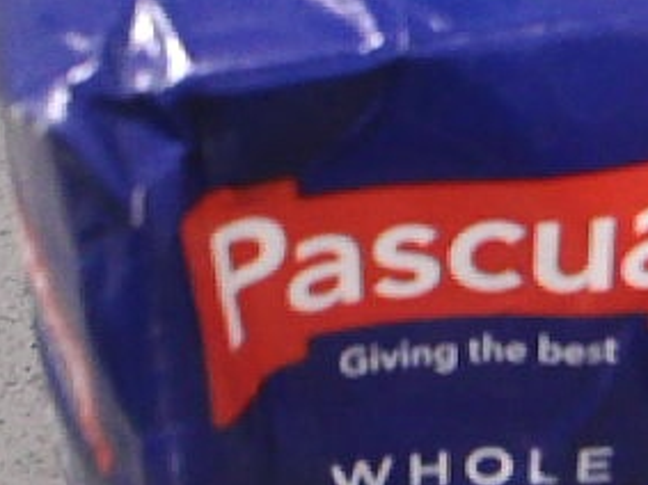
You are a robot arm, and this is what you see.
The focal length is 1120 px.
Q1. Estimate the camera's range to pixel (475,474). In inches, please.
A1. 3.8

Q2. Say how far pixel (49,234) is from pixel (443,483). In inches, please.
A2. 1.5

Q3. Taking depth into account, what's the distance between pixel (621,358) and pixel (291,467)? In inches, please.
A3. 1.1

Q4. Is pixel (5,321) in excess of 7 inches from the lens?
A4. Yep.

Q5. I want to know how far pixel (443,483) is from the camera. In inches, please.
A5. 3.8

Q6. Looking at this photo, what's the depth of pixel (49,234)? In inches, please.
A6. 3.3

